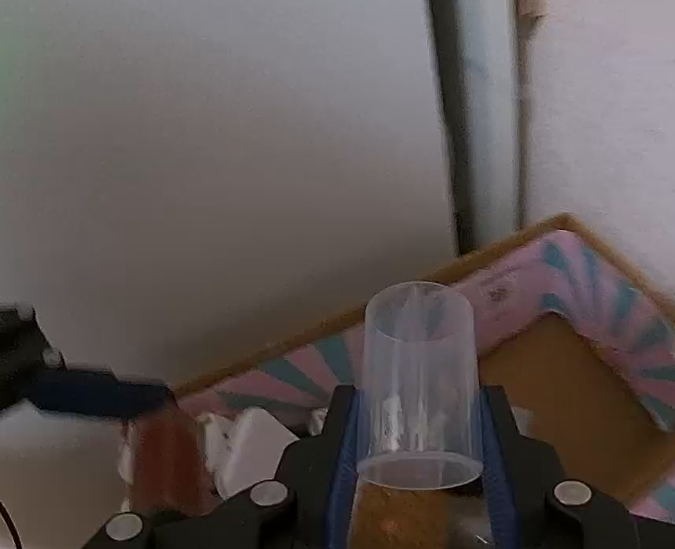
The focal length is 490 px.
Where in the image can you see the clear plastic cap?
(420, 383)

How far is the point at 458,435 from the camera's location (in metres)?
0.104

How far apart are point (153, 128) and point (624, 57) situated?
0.734 ft

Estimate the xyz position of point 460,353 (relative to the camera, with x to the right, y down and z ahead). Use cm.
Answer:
(3.1, 2.0, 11.8)

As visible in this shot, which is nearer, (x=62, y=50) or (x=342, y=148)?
(x=62, y=50)

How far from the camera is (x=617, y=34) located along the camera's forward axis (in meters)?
0.169

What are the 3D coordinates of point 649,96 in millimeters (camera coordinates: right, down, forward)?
(133, -79, 170)

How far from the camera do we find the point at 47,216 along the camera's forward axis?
0.736 feet

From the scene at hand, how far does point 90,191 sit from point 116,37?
79mm

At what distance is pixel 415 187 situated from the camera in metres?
0.305

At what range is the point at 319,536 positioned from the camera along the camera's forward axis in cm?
7.3

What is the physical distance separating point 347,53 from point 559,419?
0.857 feet

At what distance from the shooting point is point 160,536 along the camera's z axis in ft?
0.245

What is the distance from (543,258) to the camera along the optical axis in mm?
299

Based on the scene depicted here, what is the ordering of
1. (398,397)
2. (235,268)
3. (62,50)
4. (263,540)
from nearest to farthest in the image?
(263,540) → (398,397) → (62,50) → (235,268)

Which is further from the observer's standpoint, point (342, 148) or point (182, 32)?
point (342, 148)

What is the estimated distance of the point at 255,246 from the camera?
289 millimetres

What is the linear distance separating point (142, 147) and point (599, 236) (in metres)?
0.257
